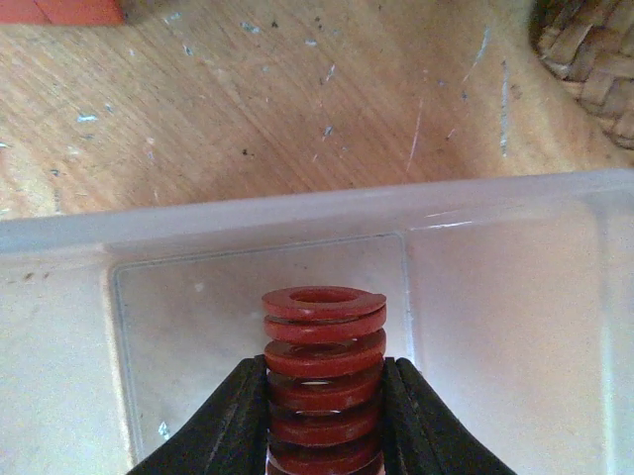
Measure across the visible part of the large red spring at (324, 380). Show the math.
Physical span ≈ 2.5 cm
Edges: (268, 380), (379, 380)
Span in pixels = 379 - 268 = 111 px
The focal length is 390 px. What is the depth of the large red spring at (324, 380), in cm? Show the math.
Depth = focal length × physical span / span in pixels = 390 × 2.5 / 111 = 8.8 cm
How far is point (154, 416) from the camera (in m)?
0.108
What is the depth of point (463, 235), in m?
0.136
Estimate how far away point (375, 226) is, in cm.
12.6
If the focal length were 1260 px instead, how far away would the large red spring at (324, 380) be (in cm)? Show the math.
Depth = focal length × physical span / span in pixels = 1260 × 2.5 / 111 = 28.4 cm
